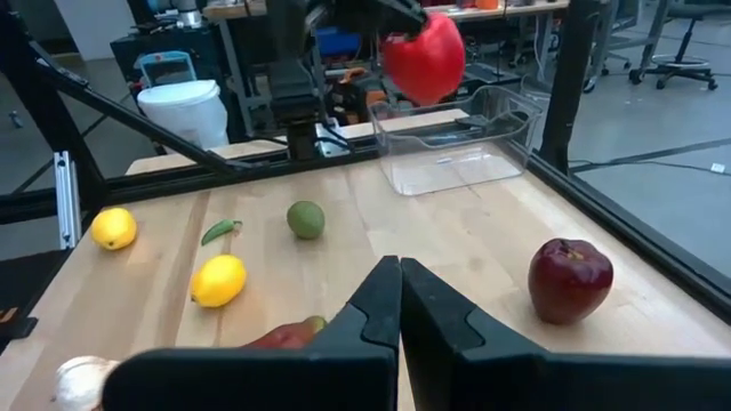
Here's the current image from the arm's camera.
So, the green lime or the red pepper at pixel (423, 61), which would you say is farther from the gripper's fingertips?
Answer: the green lime
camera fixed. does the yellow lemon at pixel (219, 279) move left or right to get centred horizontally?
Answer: right
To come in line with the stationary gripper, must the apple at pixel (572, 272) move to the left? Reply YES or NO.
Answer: YES
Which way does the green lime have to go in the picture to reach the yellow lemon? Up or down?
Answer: down
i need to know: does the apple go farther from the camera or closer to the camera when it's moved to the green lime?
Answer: farther
